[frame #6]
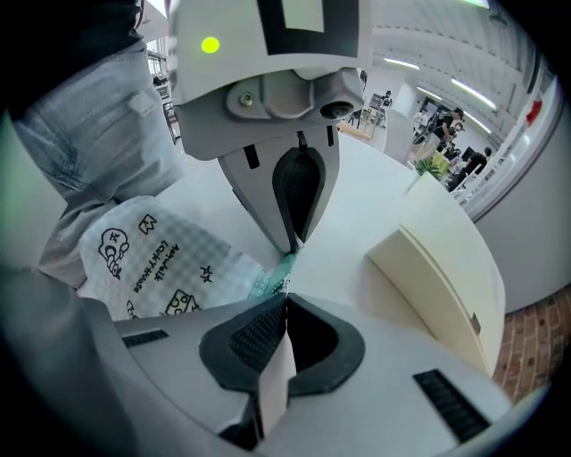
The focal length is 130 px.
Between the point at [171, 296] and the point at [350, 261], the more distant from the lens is the point at [350, 261].
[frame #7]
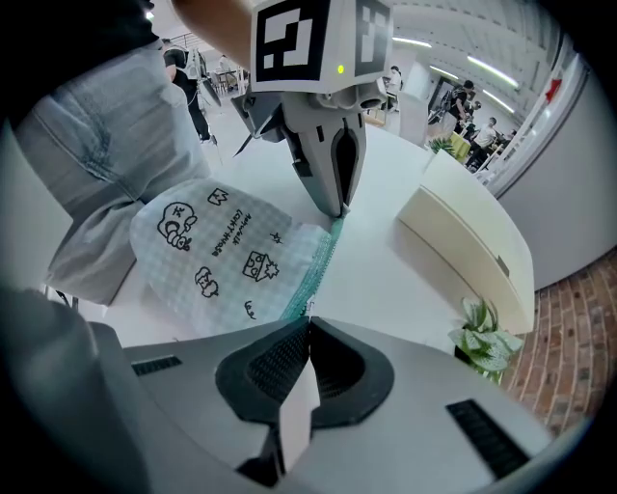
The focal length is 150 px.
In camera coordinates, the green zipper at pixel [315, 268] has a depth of 5.1 in.
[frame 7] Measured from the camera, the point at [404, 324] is 4.9 in away.
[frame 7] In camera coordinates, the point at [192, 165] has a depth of 7.0 in.
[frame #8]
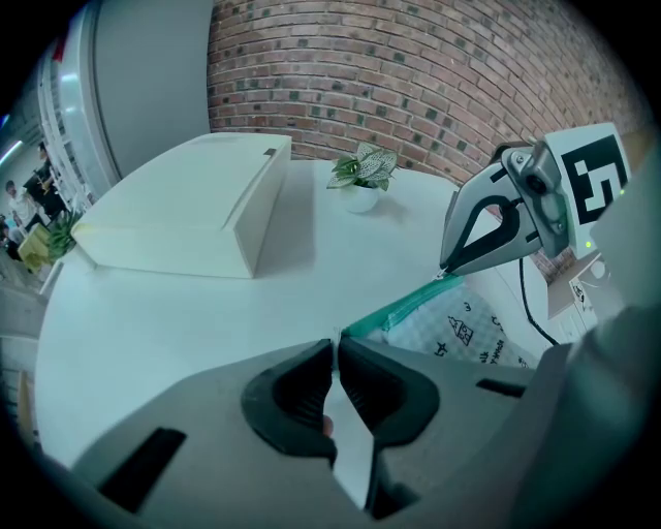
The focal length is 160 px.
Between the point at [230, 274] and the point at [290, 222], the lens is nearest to the point at [230, 274].
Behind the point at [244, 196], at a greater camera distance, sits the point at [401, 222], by 4.9 in.
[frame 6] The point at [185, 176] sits 7.7 in from the camera.
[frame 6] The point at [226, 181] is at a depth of 7.6 in.
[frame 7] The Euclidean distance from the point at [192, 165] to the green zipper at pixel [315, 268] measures 9.9 in.
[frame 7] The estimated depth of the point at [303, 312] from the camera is 4.9 in.
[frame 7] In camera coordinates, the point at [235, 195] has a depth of 4.8 in.
